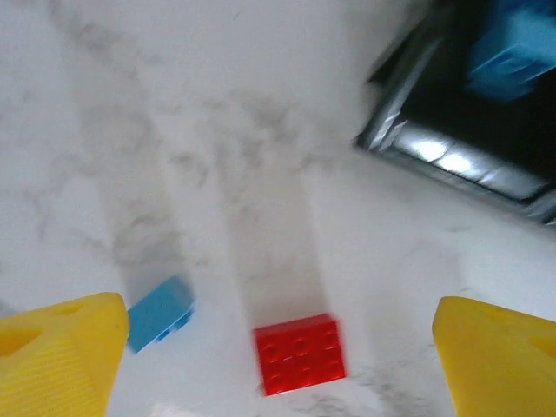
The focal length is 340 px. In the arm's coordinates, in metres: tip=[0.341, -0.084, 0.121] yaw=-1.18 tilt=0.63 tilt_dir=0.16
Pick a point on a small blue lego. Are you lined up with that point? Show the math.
Small blue lego: pixel (158, 314)
Going straight down, the gripper lands at: (251, 273)
Offset right in the image ≈ -0.047 m
Offset up in the image ≈ -0.016 m
Image right, in the arm's axes = (cos(yaw), sin(yaw)) = (cos(-1.18), sin(-1.18)) = (0.381, -0.925)
Image up, in the arm's axes = (-sin(yaw), cos(yaw)) = (0.925, 0.381)
Move = offset right * image right + offset up * image up = -0.047 * (0.381, -0.925) + (-0.016) * (0.925, 0.381) = (-0.033, 0.037) m
New position = tip + move = (0.341, -0.084) + (-0.033, 0.037) = (0.308, -0.047) m
Distance to move = sqrt((-0.033)^2 + 0.037^2) = 0.050 m
Lined up (within 0.02 m)? 0.050 >= 0.02, so no
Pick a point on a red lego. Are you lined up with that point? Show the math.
Red lego: pixel (300, 354)
Going straight down, the gripper lands at: (251, 273)
Offset right in the image ≈ 0.025 m
Offset up in the image ≈ -0.041 m
Image right, in the arm's axes = (cos(yaw), sin(yaw)) = (cos(-1.18), sin(-1.18)) = (0.381, -0.925)
Image up, in the arm's axes = (-sin(yaw), cos(yaw)) = (0.925, 0.381)
Move = offset right * image right + offset up * image up = 0.025 * (0.381, -0.925) + (-0.041) * (0.925, 0.381) = (-0.028, -0.039) m
New position = tip + move = (0.341, -0.084) + (-0.028, -0.039) = (0.313, -0.123) m
Distance to move = sqrt((-0.028)^2 + (-0.039)^2) = 0.048 m
Lined up (within 0.02 m)? 0.048 >= 0.02, so no
